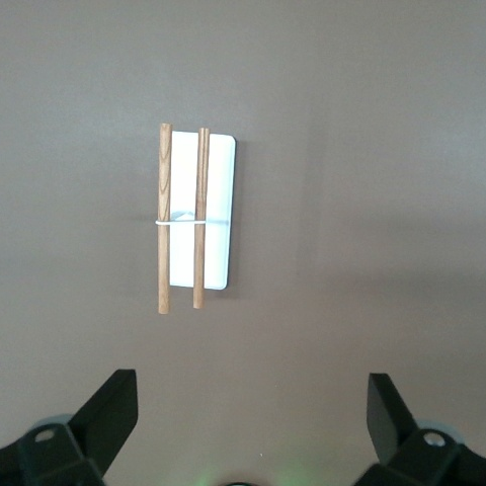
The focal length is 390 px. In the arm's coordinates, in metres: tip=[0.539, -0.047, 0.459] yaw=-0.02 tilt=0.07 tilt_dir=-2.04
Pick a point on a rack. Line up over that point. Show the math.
Rack: pixel (197, 218)
Going straight down, the gripper lands at: (280, 242)
Offset right in the picture ≈ -0.104 m
Offset up in the picture ≈ 0.049 m
Picture right, in the arm's axes = (cos(yaw), sin(yaw)) = (cos(-0.02), sin(-0.02)) = (1.000, -0.020)
Picture up, in the arm's axes = (-sin(yaw), cos(yaw)) = (0.020, 1.000)
Move = offset right · picture right + offset up · picture up = -0.104 · (1.000, -0.020) + 0.049 · (0.020, 1.000) = (-0.103, 0.051) m
New position = tip + move = (0.539, -0.047) + (-0.103, 0.051) = (0.436, 0.004) m
Length of the move = √((-0.103)² + 0.051²) = 0.115 m
Lined up before moving (within 0.02 m)? 0.115 ≥ 0.02, so no
